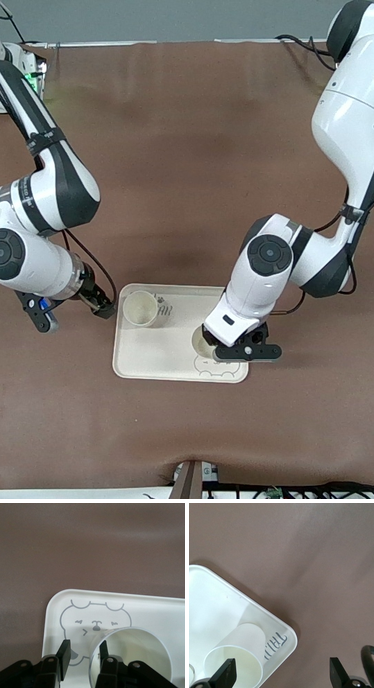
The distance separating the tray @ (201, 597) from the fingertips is 181 mm.
